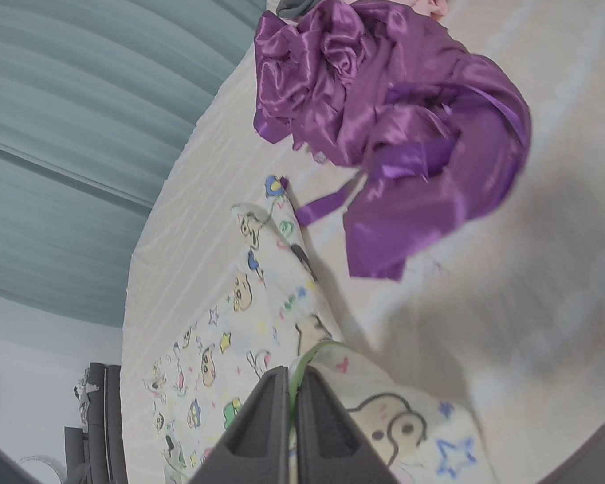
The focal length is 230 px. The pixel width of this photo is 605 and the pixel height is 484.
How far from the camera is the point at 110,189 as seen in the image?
1.131m

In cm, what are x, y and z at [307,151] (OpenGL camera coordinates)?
(0.6, 10.1, -24.9)

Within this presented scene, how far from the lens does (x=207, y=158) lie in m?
0.556

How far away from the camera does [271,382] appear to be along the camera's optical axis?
0.248 feet

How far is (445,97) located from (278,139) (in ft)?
0.745

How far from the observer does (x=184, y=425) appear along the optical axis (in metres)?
0.258

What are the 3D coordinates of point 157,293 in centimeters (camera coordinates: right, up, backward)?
(-38.3, -13.6, -52.9)

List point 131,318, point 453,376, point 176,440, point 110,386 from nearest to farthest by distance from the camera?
point 453,376
point 176,440
point 131,318
point 110,386

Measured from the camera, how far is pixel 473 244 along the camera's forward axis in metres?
0.115

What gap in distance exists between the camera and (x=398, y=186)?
11.8 centimetres

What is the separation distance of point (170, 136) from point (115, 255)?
101.5cm

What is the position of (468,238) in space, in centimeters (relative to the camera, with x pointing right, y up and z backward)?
(9.7, 0.3, -11.8)

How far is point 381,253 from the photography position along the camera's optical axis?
0.134 meters

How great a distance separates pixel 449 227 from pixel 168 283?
54.4 cm

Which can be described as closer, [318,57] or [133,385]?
[318,57]

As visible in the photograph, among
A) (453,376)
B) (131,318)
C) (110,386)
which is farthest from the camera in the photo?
(110,386)

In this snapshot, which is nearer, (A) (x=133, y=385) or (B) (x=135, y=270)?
(A) (x=133, y=385)

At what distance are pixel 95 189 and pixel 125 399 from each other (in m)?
1.229

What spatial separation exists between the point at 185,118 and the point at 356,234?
1371 millimetres

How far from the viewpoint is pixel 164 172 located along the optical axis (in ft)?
4.066

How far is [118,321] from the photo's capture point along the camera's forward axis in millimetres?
1831

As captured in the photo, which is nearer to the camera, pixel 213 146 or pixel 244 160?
pixel 244 160

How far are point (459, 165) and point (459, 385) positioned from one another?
114 mm
